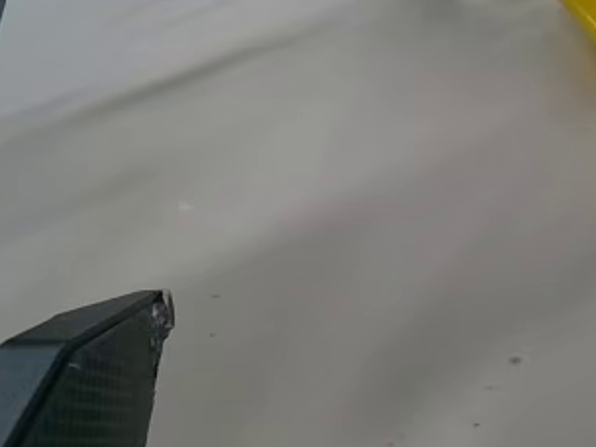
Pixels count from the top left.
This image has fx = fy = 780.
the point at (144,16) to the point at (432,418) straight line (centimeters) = 33
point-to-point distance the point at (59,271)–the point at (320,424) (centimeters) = 13
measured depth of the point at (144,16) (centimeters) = 49
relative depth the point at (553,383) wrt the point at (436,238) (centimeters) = -6
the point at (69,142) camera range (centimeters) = 39
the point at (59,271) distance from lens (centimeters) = 32
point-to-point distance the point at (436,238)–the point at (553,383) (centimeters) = 8
